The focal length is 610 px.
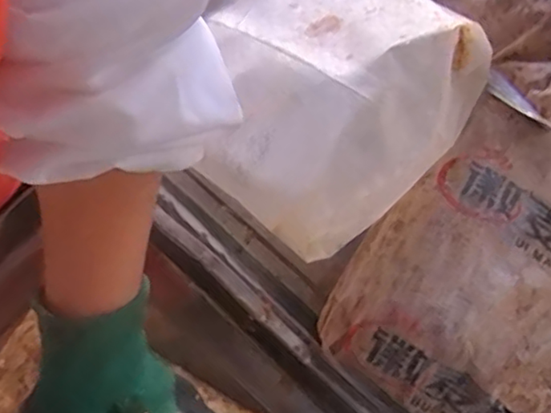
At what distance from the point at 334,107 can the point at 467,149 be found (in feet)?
0.37

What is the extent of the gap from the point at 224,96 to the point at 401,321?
18.5cm

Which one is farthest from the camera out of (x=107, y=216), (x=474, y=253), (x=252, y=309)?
(x=252, y=309)

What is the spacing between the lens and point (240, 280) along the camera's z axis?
0.46 meters

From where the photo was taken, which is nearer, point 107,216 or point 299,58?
point 107,216

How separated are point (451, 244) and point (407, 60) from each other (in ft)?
0.42

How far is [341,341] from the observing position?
419 mm

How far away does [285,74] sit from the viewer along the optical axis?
0.43 metres

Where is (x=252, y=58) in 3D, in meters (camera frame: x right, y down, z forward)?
(-0.016, -0.109, 0.452)

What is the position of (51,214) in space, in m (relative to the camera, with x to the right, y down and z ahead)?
(-0.127, 0.004, 0.369)

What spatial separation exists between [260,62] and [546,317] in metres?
0.27

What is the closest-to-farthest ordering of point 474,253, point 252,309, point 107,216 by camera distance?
point 107,216 → point 474,253 → point 252,309

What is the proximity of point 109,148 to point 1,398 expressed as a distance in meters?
0.22

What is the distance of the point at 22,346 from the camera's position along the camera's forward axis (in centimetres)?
44.4

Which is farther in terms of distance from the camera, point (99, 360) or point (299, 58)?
point (299, 58)

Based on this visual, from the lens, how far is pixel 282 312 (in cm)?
45.6

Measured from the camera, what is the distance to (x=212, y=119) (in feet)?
1.11

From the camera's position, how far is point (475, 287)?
401mm

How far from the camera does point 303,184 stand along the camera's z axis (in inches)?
15.32

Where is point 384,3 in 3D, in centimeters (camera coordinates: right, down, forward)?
(7.8, -14.5, 42.9)

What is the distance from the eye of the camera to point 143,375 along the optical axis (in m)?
0.39

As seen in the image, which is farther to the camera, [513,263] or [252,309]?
[252,309]

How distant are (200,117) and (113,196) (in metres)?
0.07
